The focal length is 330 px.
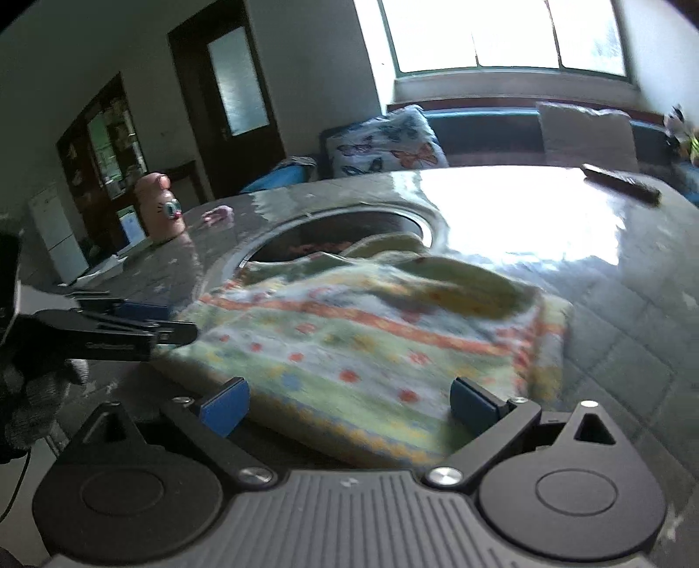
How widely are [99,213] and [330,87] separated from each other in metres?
3.632

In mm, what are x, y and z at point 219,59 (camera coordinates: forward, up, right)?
(2138, 2215, -1175)

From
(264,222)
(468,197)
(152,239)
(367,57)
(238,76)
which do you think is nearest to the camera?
(468,197)

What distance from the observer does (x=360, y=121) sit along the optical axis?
1877 mm

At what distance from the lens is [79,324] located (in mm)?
152

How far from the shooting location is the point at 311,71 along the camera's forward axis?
1.757 meters

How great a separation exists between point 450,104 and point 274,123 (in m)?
1.271

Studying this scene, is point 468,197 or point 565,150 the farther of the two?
point 565,150

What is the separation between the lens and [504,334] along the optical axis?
179mm

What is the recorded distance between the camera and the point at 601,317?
0.181 meters

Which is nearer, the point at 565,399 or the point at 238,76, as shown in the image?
the point at 565,399

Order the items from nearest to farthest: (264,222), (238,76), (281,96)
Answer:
(264,222) → (281,96) → (238,76)

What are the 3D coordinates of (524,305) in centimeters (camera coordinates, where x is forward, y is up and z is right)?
(19.2, -0.1, 11.5)

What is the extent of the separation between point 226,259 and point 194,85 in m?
2.906

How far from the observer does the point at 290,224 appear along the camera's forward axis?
18.99 inches

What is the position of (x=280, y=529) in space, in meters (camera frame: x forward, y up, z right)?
(0.042, -0.036, -0.011)

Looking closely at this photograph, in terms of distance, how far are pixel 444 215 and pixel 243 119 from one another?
2830mm

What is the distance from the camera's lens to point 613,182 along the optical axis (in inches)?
14.63

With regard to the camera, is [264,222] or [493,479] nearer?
[493,479]

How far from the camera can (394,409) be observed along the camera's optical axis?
0.153 meters

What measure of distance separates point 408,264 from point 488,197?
0.245 m

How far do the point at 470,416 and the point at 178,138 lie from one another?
3340mm

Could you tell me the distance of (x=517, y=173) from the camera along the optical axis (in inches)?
19.12
